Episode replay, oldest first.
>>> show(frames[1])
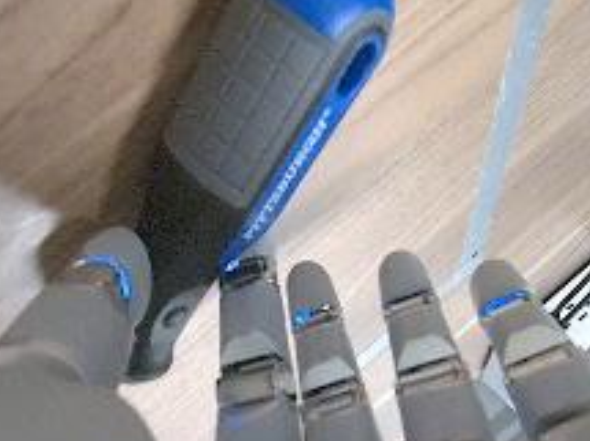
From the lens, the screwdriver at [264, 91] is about 13.2 centimeters away.
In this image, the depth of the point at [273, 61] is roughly 13.1 centimeters.
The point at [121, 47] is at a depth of 13.2 centimeters.
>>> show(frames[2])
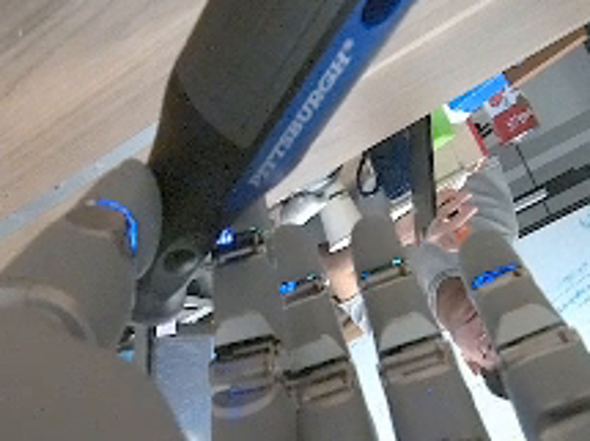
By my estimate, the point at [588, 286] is 200.3 centimeters from the camera.
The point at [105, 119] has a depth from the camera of 29.8 centimeters.
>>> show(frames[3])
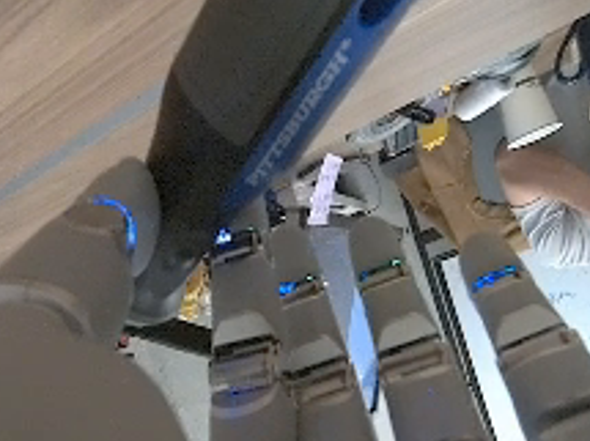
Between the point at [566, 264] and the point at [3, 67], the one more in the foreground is the point at [3, 67].
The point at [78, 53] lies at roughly 28.6 centimeters from the camera.
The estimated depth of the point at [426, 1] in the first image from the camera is 19.9 centimeters.
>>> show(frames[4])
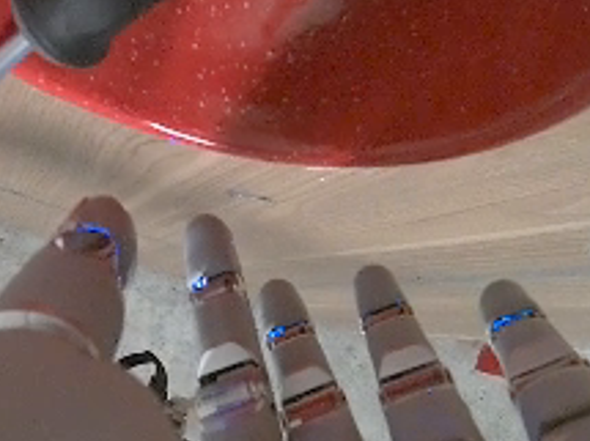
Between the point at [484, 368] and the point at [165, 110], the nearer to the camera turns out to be the point at [165, 110].
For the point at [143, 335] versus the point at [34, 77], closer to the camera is the point at [34, 77].
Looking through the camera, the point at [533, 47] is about 14.1 centimeters away.
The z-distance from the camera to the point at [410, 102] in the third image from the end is 53.0 centimeters.
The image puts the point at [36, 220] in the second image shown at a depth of 35.3 centimeters.
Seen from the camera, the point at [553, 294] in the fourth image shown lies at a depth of 51.2 centimeters.
